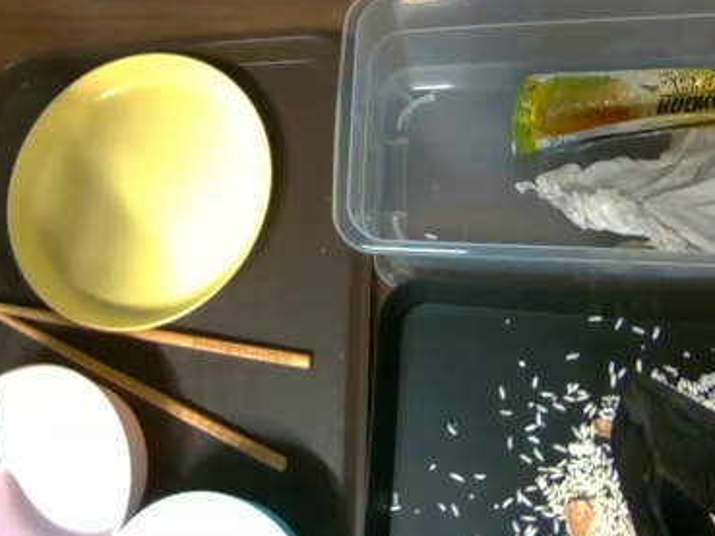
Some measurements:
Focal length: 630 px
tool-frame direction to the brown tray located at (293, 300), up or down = down
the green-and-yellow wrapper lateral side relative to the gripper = right
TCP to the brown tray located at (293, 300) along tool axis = 25 cm
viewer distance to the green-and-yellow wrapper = 34 cm
